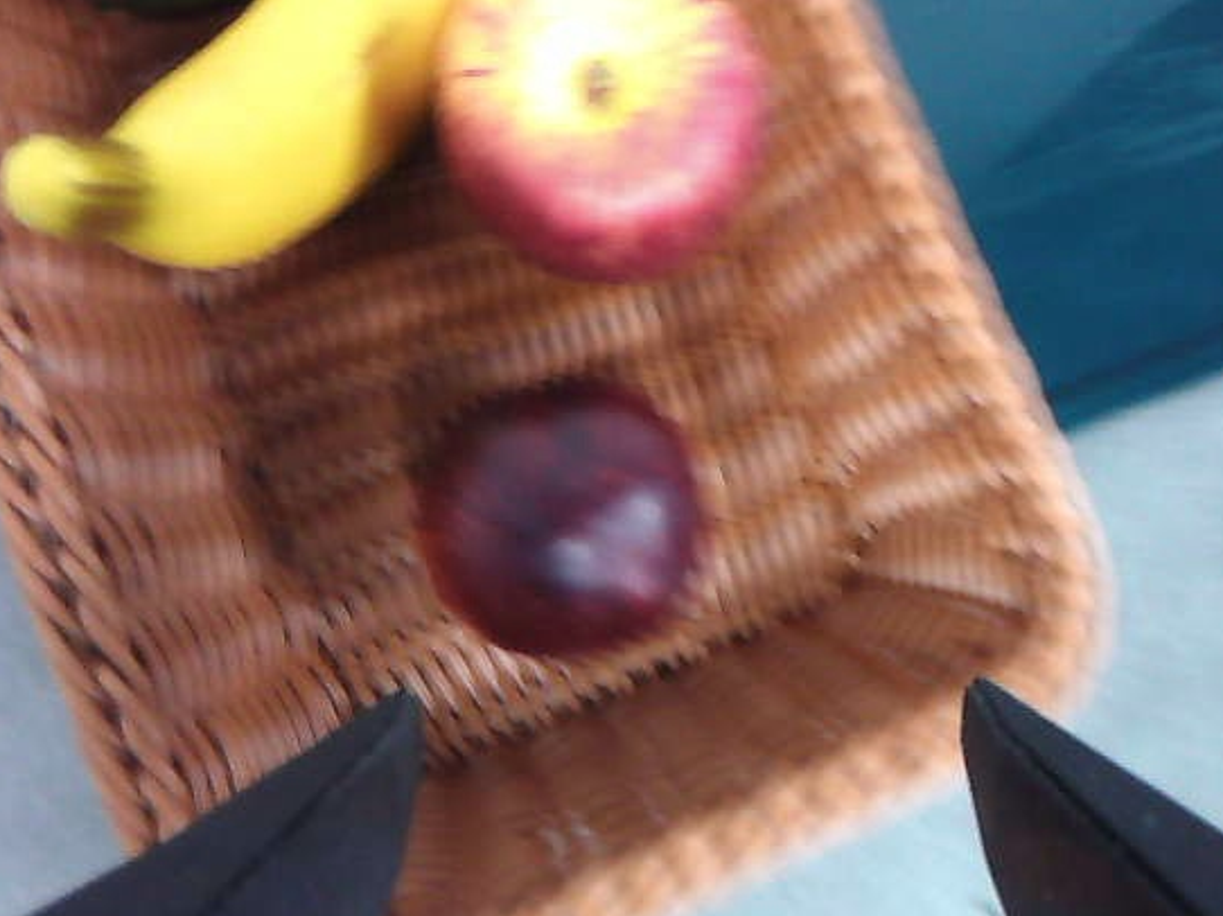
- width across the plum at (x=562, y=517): 0.057m
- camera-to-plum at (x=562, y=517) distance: 0.191m
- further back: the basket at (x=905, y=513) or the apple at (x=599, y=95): The basket
